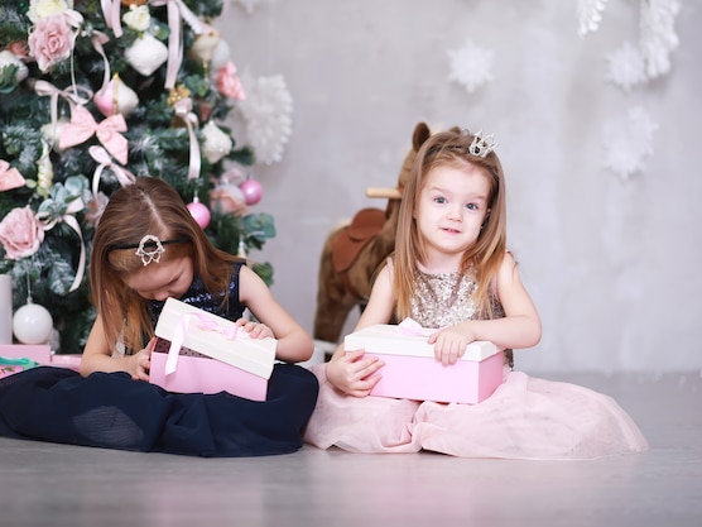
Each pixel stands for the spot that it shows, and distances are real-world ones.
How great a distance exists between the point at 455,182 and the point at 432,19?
214 cm

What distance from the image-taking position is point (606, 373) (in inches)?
177

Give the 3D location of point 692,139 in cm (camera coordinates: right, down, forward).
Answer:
(149, -54, 466)

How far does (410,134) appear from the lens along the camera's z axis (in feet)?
15.1

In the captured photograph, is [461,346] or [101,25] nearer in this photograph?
[461,346]

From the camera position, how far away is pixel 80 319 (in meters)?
3.32

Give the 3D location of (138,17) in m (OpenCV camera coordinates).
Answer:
(-0.63, -0.73, 3.19)

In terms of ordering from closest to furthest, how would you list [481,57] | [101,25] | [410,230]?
1. [410,230]
2. [101,25]
3. [481,57]

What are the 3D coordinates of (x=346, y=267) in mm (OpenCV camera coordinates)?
(-16, 14, 3871)

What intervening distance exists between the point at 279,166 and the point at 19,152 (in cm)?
159

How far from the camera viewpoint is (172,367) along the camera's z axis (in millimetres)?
2340

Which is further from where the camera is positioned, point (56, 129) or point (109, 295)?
point (56, 129)

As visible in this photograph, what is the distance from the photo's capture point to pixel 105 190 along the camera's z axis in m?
3.31

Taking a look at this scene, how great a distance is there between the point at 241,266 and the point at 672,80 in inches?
107

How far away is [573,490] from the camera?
6.28 feet

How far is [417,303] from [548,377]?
1833 mm

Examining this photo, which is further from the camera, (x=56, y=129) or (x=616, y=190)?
(x=616, y=190)

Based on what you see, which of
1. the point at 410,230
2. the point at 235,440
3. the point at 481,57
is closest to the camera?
the point at 235,440

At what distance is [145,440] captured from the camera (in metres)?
2.24

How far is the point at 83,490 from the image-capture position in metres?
1.85

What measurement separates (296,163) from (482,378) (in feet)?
7.80

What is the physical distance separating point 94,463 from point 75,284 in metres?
1.11

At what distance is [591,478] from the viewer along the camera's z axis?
6.68ft
